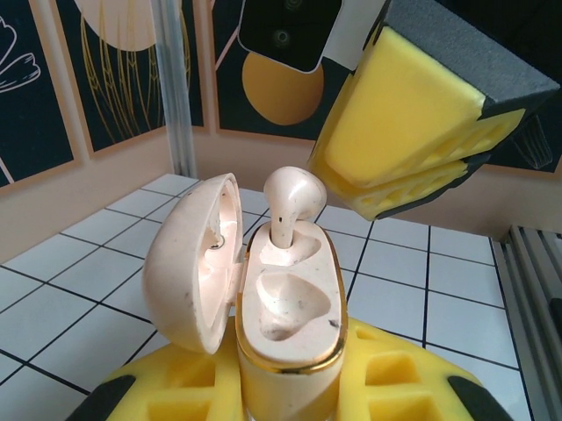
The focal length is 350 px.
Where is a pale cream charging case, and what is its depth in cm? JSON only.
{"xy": [285, 291], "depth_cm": 7.6}
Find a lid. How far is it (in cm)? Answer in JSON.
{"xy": [191, 275], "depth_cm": 6.3}
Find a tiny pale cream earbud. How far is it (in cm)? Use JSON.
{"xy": [295, 195], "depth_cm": 9.0}
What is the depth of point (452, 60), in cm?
8.9
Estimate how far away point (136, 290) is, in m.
0.477
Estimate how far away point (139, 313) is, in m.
0.441
